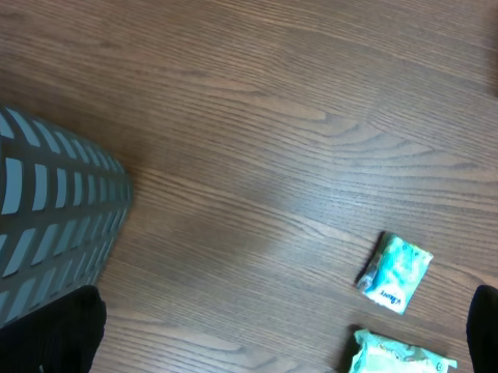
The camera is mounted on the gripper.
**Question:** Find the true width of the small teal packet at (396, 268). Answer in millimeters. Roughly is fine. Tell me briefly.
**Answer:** Around 53 millimetres across.

